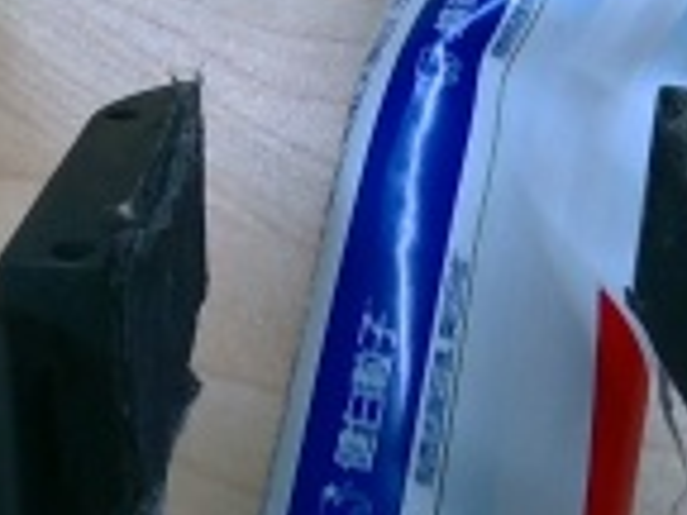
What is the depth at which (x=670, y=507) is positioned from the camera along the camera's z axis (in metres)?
0.138

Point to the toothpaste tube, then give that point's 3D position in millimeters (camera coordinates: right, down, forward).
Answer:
(503, 278), at (17, 2, 110)

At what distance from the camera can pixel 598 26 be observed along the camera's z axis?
0.120m

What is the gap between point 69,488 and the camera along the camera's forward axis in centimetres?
8.0

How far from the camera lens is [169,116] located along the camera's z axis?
0.315 feet

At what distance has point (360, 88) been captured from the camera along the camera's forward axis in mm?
120

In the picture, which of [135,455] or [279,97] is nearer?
[135,455]

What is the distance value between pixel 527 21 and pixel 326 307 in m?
0.040

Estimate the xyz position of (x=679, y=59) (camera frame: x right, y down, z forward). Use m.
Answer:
(0.038, -0.022, 0.114)

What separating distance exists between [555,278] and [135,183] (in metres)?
0.051

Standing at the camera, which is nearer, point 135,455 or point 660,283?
point 135,455

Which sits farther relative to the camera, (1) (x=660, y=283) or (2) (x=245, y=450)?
(2) (x=245, y=450)

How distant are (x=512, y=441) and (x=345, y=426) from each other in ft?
0.057

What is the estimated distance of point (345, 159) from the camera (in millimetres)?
114

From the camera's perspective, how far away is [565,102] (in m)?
0.120

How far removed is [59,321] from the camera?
2.90 inches

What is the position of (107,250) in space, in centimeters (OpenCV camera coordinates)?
(-1.7, -0.1, 7.4)
